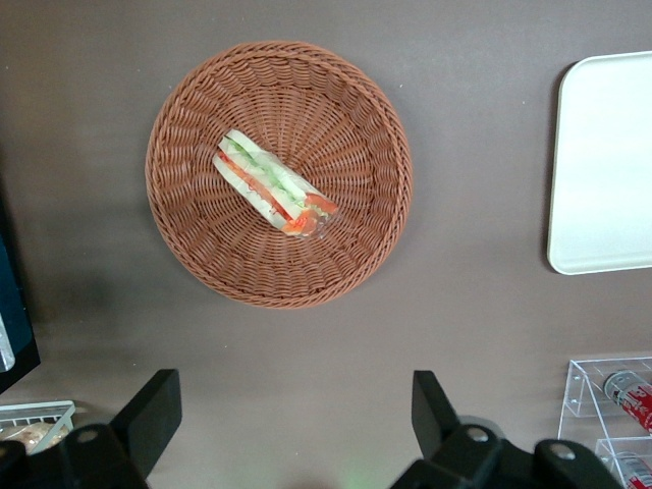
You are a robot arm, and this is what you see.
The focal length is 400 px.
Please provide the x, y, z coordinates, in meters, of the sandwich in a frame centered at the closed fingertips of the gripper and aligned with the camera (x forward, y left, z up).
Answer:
(0.226, 0.042, 0.116)
